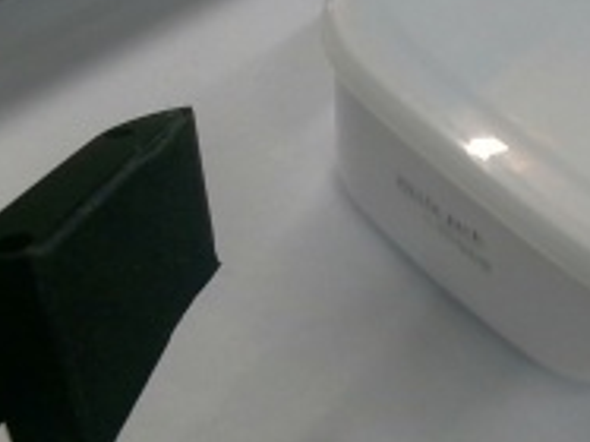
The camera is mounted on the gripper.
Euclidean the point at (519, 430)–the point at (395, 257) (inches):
2.1
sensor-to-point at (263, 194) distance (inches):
7.7
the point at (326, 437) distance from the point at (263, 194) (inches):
2.7
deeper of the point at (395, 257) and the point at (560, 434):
point at (395, 257)
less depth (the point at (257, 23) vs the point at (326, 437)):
point at (326, 437)
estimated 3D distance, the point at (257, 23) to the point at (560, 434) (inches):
6.2
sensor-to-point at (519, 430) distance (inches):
6.3
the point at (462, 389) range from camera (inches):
6.5
